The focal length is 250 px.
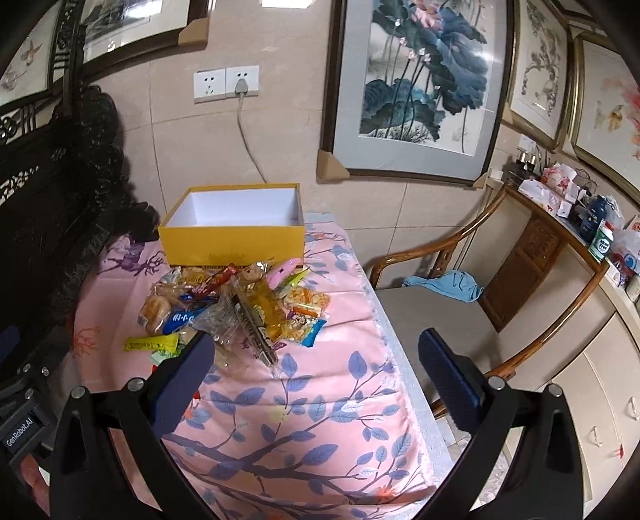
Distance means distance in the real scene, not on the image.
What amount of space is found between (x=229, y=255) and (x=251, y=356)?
0.227 meters

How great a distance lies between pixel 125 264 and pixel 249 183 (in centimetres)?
42.3

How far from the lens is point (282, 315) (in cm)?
40.1

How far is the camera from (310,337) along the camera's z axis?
0.406 metres

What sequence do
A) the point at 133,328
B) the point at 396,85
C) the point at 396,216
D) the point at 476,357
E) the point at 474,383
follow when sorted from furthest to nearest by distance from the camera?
the point at 396,216, the point at 476,357, the point at 396,85, the point at 133,328, the point at 474,383

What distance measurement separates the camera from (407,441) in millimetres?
277

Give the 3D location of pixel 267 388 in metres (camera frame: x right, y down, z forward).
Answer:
(-0.077, 0.197, 0.343)

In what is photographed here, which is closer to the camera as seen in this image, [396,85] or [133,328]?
[133,328]

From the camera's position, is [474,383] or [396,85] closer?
[474,383]

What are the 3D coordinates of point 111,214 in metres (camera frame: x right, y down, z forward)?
(-0.592, -0.137, 0.512)

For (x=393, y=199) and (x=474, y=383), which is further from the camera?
(x=393, y=199)

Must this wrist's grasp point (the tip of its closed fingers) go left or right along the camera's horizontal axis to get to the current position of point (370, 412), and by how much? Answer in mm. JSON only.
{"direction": "right", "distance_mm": 81}

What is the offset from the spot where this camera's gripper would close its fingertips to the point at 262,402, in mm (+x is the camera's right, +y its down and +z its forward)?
(-84, 177, 195)

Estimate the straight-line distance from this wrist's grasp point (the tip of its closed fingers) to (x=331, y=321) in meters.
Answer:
0.337

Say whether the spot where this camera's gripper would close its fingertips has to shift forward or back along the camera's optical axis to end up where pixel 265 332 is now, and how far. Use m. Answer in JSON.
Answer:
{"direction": "forward", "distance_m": 0.234}

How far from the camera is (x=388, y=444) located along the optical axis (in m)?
0.278

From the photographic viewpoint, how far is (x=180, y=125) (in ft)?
1.655

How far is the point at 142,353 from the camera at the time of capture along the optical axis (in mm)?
345

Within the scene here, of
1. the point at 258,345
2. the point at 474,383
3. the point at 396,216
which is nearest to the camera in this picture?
the point at 474,383

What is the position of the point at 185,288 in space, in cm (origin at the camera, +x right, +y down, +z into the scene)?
(-26.6, 5.4, 44.5)

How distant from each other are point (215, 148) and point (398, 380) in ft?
2.255

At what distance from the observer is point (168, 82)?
416 millimetres

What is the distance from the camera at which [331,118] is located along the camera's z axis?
0.562m

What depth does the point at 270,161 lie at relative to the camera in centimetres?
64.3

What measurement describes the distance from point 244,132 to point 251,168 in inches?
4.31

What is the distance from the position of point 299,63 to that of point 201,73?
9.89 inches

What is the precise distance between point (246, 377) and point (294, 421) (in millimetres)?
106
